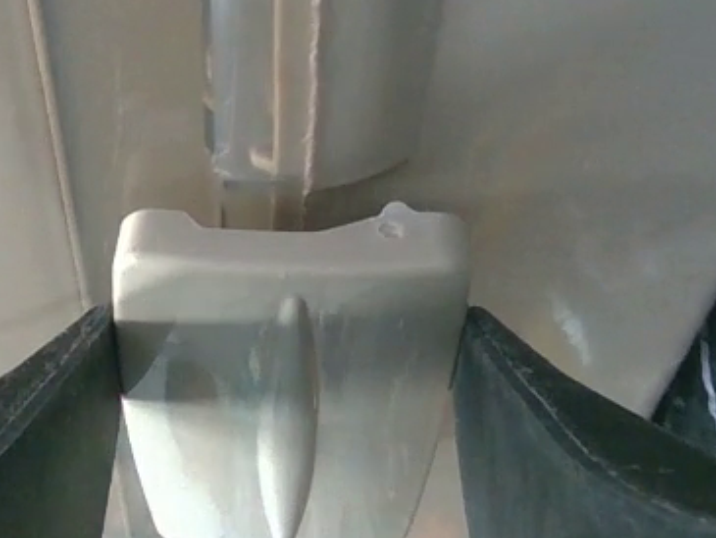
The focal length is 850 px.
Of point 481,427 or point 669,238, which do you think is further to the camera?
point 669,238

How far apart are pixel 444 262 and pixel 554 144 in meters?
0.037

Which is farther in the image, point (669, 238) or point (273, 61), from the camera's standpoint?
point (669, 238)

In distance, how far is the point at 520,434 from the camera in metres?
0.100

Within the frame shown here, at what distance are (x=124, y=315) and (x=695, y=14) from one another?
0.103 meters

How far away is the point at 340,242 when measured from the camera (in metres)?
0.130

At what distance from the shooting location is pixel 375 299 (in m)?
0.130

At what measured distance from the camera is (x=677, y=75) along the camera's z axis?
0.481 ft

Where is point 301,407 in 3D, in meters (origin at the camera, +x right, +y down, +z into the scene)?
(-0.010, 0.022, 0.139)

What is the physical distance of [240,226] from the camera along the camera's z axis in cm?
14.5

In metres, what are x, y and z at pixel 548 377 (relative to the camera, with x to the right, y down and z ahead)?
(0.023, 0.013, 0.108)

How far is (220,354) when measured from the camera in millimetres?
134

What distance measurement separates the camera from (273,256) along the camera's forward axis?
12.7 cm

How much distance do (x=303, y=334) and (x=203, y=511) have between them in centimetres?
4.7

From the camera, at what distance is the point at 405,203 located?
15.2 centimetres

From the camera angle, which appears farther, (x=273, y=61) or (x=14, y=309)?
(x=14, y=309)
